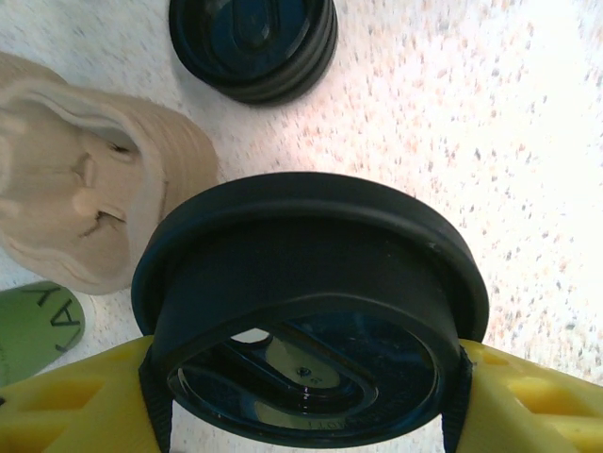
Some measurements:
Q1. Next, the distance between the pulp cup tray located at 85,209 and the black plastic lid located at 312,274. Use inches.
A1. 8.7

Q2. Tell me the distance from the viewpoint to the black plastic lid located at 312,274. Use inches.
A2. 2.7

Q3. What's the range from the camera to the pulp cup tray located at 85,209, in inches?
A3. 9.3

Q4. please estimate depth for pixel 22,176
Use inches.
A4. 7.9

Q5. depth from camera for pixel 465,285
Use inches.
A5. 3.3

Q6. How far apart, point to point, are pixel 184,302 and pixel 286,400, in inches?
A6. 1.8

Q7. Tell which is farther away: pixel 44,321 or pixel 561,219.
A7. pixel 44,321

Q8. I'd like to know which is nearer the camera: pixel 184,302 or pixel 286,400.
A8. pixel 184,302

